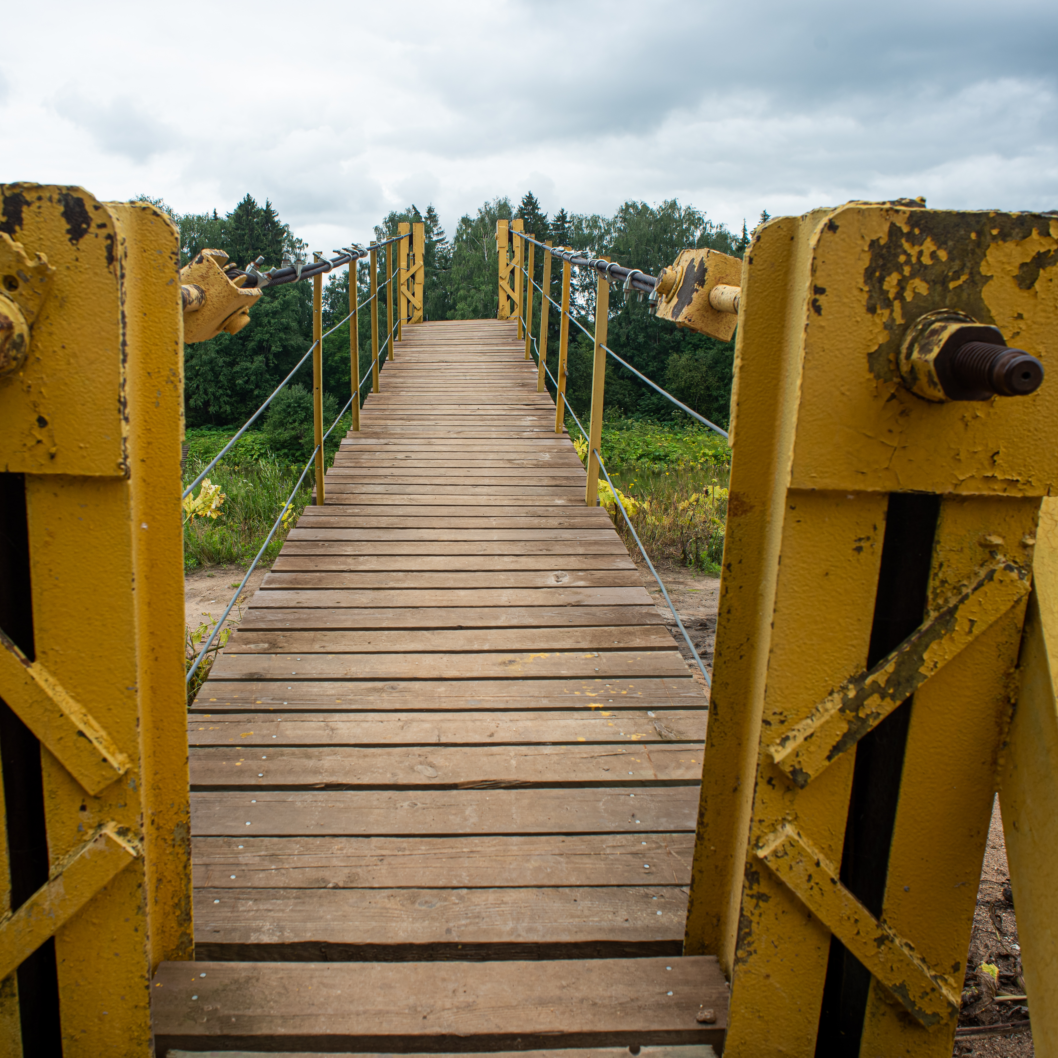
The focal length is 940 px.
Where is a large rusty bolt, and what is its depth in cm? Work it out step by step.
Position in the image: (964, 361)
Edge pixels: (902, 346), (1044, 378)
Apparent size = sqrt((1044 - 902)^2 + (378 - 346)^2) = 146 px
Actual size ≈ 18.4 cm
Depth = focal length * actual size / apparent size = 940 * 18.4 / 146 = 118.5 cm
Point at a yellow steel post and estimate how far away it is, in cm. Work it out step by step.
Position in the image: (149, 587)
Edge pixels: (85, 1028), (149, 211)
Apparent size = sqrt((149 - 85)^2 + (1028 - 211)^2) = 820 px
Actual size ≈ 132.6 cm
Depth = focal length * actual size / apparent size = 940 * 132.6 / 820 = 152.0 cm
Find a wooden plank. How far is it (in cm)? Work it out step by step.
Position in the image: (450, 728)
Edge pixels: (192, 728), (704, 723)
Apparent size = sqrt((704 - 192)^2 + (728 - 723)^2) = 512 px
Actual size ≈ 134.8 cm
Depth = focal length * actual size / apparent size = 940 * 134.8 / 512 = 247.5 cm
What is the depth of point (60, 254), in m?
1.29
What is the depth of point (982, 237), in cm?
126.2
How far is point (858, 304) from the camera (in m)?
1.28
